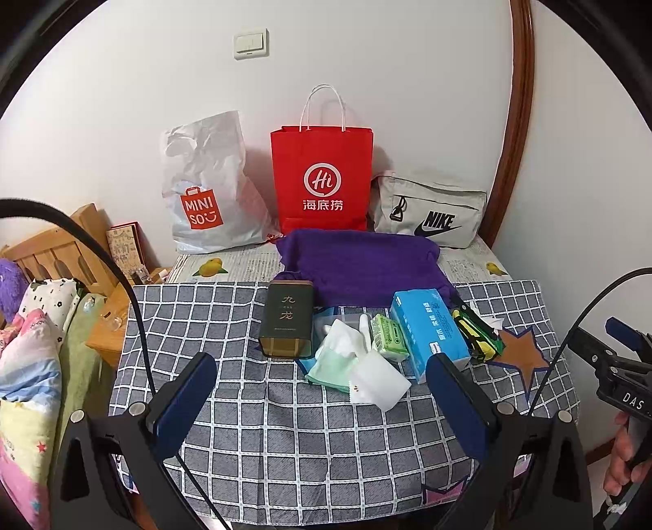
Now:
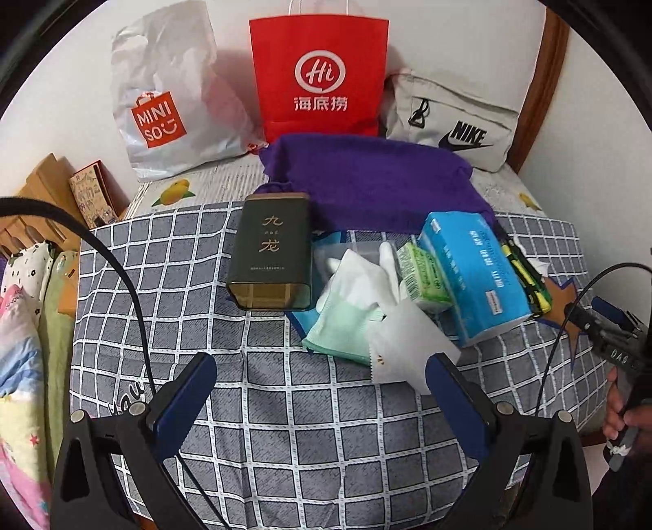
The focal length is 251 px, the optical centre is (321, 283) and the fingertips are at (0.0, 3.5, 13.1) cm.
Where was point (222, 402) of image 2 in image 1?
[249, 412]
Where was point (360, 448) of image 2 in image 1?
[342, 447]
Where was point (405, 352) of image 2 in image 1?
[372, 385]
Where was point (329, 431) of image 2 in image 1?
[321, 434]
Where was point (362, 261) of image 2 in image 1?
[346, 327]
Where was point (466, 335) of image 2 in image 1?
[418, 375]
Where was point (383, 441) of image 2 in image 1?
[358, 443]
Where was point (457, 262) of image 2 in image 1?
[410, 325]
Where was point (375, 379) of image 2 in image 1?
[352, 401]
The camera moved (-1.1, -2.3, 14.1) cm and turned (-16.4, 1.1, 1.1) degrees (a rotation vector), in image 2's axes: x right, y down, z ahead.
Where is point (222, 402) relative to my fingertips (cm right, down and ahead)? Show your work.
Match in image 1: (249, 412)
Lens distortion: too large to triangulate
Depth by eye ≈ 20.3 cm
Right of the camera ≈ -9.3 cm
Down from the camera ≈ 11.2 cm
From the fingertips = (right, down, depth) - fingertips = (-9.3, 11.2, 20.3) - (0.0, 3.5, 13.1) = (-9.3, 7.7, 7.2) cm
Between the fingers? no
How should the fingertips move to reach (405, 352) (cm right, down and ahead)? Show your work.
Match in image 1: (372, 385)
Lens distortion: too large to triangulate
Depth by eye ≈ 20.3 cm
Right of the camera ≈ 7.2 cm
Down from the camera ≈ 6.0 cm
From the fingertips = (right, down, depth) - fingertips = (7.2, 6.0, 20.3) - (0.0, 3.5, 13.1) = (7.2, 2.5, 7.2) cm
Between the fingers? no
